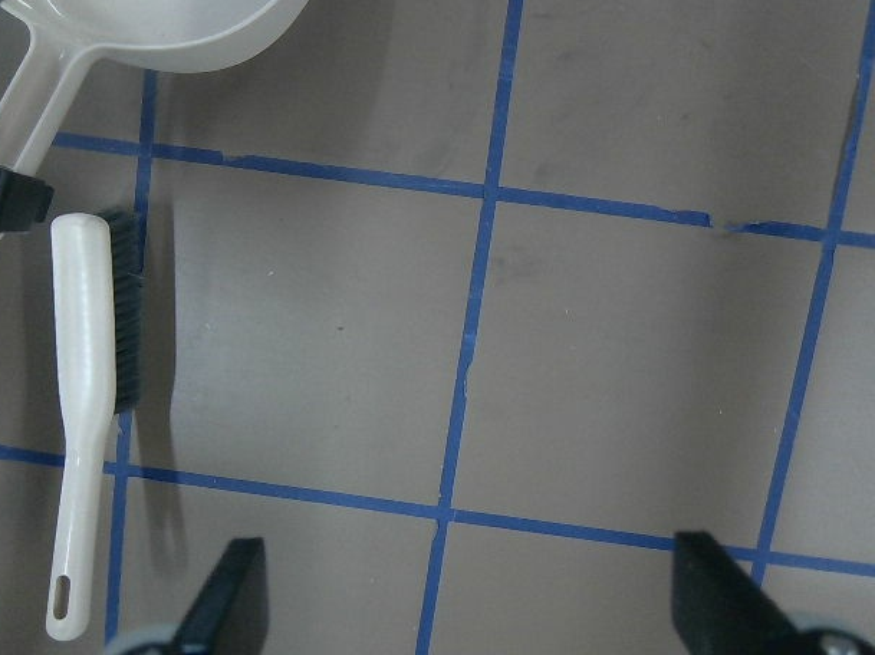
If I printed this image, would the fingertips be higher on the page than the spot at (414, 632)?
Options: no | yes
yes
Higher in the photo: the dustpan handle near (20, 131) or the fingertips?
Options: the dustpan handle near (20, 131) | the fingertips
the dustpan handle near (20, 131)
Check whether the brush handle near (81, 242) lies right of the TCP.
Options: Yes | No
No
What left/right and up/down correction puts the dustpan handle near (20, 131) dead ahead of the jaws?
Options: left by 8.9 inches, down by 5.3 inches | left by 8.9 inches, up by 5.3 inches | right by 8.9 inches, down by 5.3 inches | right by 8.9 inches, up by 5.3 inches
left by 8.9 inches, up by 5.3 inches
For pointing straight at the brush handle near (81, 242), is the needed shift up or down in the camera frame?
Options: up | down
up
